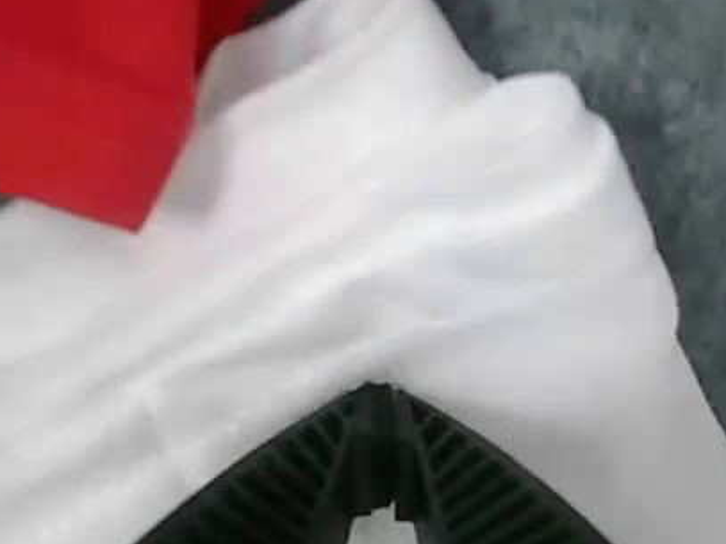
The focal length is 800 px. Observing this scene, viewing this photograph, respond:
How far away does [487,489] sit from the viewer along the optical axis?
0.10m

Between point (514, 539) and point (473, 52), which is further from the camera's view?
point (473, 52)

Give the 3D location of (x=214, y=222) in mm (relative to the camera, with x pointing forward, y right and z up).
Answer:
(131, -23, 8)

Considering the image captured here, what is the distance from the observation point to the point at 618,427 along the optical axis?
0.426ft

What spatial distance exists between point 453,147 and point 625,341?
4.2cm

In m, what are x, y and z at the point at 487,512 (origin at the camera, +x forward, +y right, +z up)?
(0.101, 0.016, -0.031)

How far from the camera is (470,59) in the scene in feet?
0.42

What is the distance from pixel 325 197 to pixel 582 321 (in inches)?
1.79

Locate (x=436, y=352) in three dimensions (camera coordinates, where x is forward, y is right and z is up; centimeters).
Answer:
(12.8, 1.2, -1.3)

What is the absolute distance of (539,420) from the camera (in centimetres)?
12.9

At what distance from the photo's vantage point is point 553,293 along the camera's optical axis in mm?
125

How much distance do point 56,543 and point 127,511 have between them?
1.3 cm

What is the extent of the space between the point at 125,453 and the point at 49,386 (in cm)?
1.6

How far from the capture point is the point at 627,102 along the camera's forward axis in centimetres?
13.0

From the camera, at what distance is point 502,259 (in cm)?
12.4

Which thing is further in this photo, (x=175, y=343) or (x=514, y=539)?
(x=175, y=343)

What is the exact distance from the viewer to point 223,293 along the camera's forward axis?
0.419ft

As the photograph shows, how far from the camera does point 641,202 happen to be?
134mm

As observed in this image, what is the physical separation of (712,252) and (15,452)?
120 millimetres

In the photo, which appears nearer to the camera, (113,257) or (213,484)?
(213,484)
